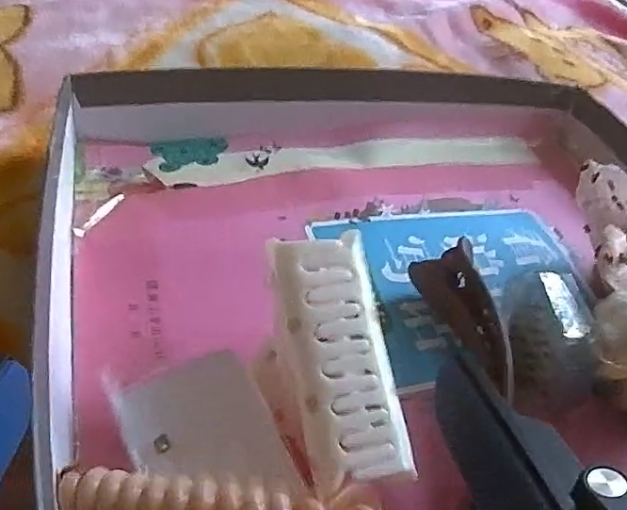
the spot at pixel <456, 487> z-depth ... 17cm.
deeper object, the spot at pixel <61, 462> vs the spot at pixel <150, 385> ... The spot at pixel <150, 385>.
lens-to-spot at pixel <426, 182> distance ... 28cm.
Distance (the spot at pixel <426, 182>, the spot at pixel <61, 462>) ... 21cm.
